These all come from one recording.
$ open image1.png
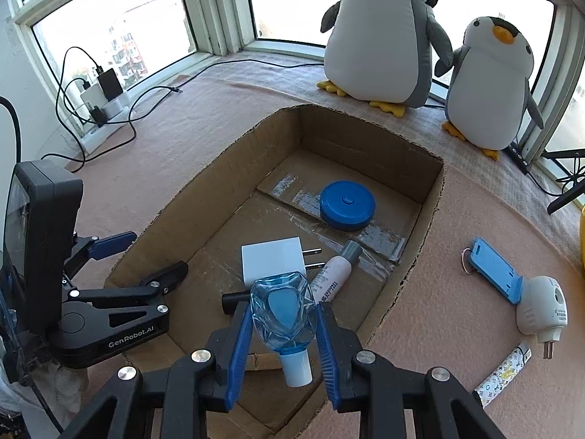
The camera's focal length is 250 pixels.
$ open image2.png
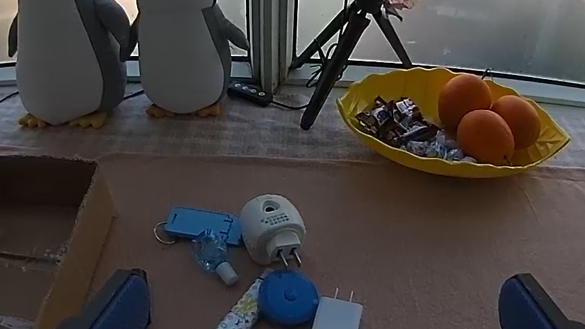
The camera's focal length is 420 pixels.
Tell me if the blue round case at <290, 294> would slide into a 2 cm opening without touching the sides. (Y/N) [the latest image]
N
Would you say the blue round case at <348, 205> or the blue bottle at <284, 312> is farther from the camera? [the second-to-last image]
the blue round case
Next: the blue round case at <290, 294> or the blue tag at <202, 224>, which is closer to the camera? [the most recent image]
the blue round case
